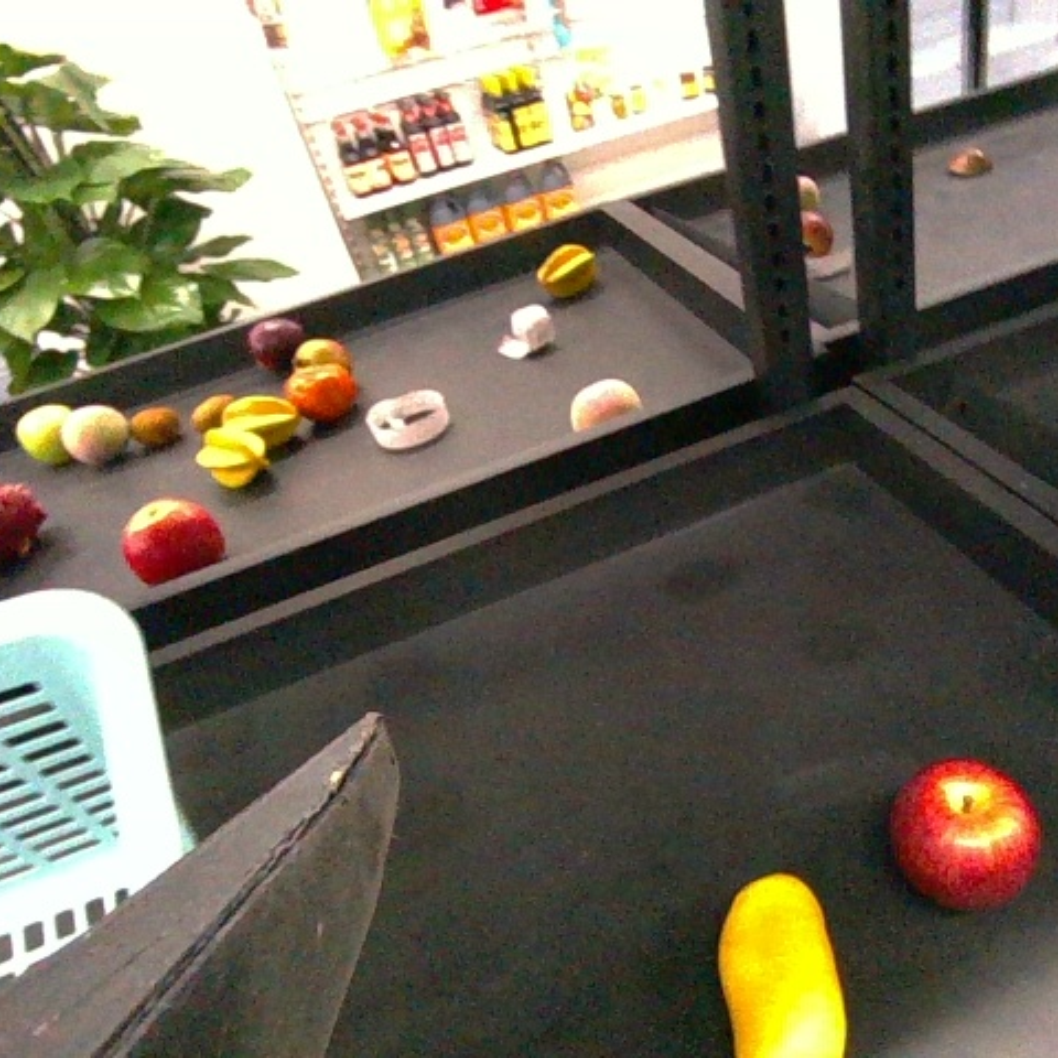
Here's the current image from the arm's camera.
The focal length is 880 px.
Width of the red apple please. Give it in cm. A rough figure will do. 8
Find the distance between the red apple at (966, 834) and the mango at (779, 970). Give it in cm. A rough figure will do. 12
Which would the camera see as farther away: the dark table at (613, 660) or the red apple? dark table
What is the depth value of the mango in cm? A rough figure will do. 45
